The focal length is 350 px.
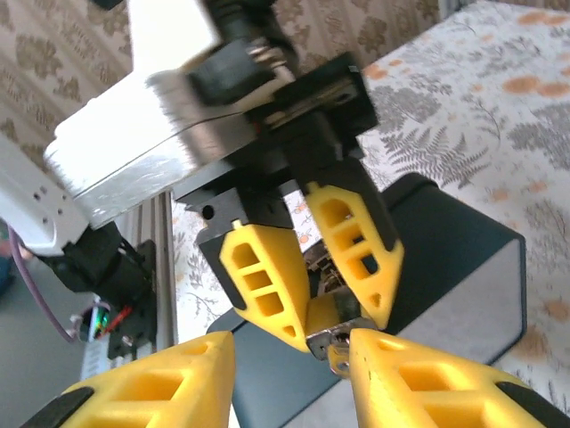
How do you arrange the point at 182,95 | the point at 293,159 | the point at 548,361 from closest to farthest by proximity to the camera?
1. the point at 182,95
2. the point at 293,159
3. the point at 548,361

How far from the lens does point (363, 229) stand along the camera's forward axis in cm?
13.0

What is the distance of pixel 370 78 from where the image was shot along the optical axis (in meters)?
0.643

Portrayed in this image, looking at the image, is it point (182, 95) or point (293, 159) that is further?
point (293, 159)

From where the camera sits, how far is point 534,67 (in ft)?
1.544

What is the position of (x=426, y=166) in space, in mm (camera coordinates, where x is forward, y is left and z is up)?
(437, -175, 60)

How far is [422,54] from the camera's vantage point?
2.029 ft

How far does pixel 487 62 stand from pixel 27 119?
78.8 cm

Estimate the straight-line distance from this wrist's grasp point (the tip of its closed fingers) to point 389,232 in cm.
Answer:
5.9

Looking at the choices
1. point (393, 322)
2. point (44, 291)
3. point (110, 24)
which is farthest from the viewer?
point (44, 291)

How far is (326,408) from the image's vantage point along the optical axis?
17.3cm

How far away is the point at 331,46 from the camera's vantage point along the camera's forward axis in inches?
28.23

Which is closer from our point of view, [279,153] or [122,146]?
[122,146]

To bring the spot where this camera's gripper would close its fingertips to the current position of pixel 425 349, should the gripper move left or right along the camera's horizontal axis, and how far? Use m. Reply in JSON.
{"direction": "right", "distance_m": 0.029}

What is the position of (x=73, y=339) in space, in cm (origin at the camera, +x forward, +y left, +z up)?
(50.2, 31.3, -18.3)

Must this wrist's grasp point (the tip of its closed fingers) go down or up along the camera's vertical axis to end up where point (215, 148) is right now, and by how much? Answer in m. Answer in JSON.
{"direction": "up", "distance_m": 0.051}

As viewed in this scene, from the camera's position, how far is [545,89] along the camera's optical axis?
17.10 inches

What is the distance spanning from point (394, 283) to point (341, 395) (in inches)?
2.94

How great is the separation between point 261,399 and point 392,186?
0.149 metres

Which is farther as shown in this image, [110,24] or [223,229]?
[110,24]

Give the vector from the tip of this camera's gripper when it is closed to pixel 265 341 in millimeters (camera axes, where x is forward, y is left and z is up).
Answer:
(101, 13, -36)

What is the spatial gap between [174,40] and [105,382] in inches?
2.80

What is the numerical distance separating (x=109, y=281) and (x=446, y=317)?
16.63 inches

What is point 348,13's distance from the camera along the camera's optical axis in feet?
2.264

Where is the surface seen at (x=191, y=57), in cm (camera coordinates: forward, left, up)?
(7.6, 2.1, 3.4)

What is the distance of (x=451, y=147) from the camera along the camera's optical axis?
0.439 metres
